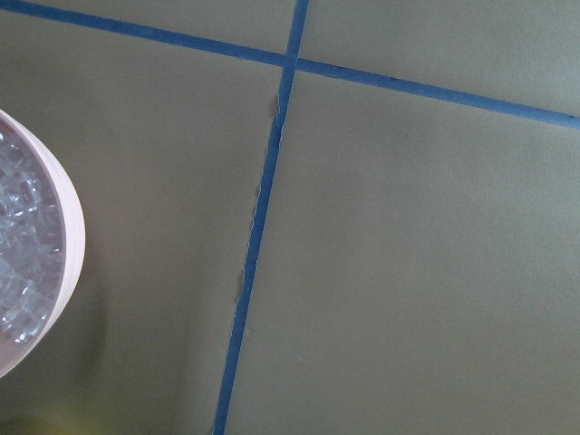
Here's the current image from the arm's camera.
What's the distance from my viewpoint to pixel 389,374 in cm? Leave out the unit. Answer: 36.3
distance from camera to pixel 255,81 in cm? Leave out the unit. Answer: 35.0
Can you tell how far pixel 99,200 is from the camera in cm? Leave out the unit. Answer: 34.8
